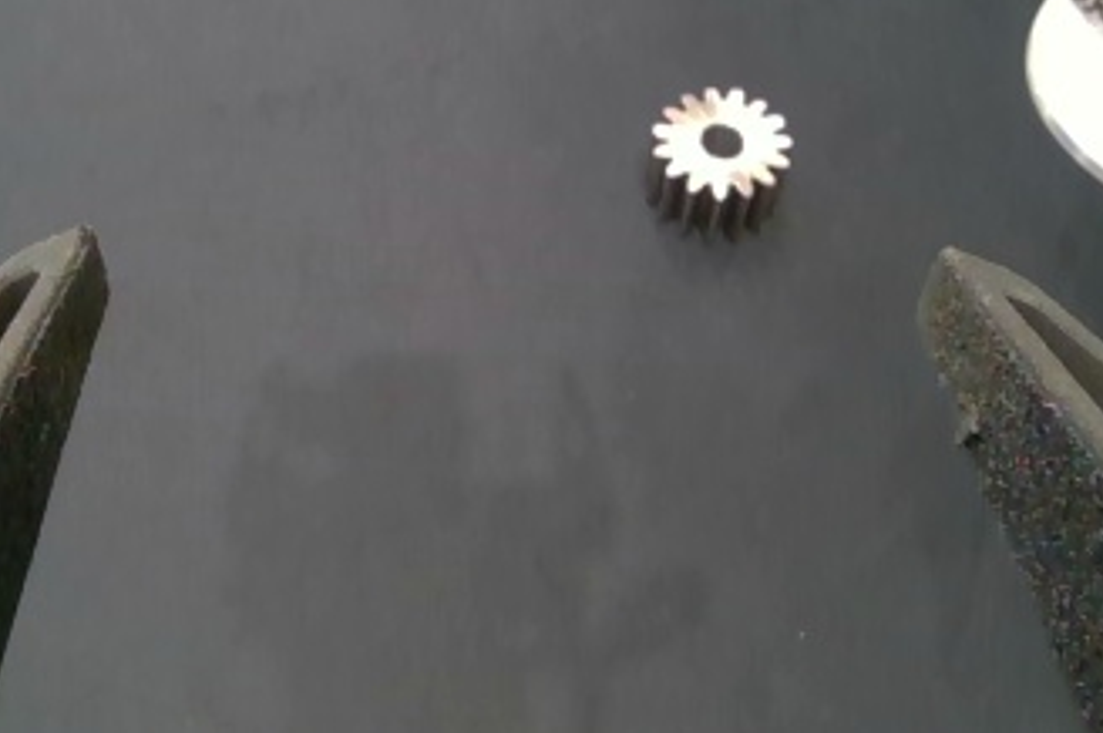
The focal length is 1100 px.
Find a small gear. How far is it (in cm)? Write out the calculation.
Position in the image: (717, 159)
Opposite edges: (709, 230), (729, 91)
Apparent span = √((729 − 709)² + (230 − 91)²) = 140 px
True span ≈ 5.4 cm
Distance = focal length × true span ÷ apparent span = 1100 × 5.4 ÷ 140 = 42.4 cm
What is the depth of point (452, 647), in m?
0.35
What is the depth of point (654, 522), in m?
0.37
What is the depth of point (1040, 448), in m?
0.10
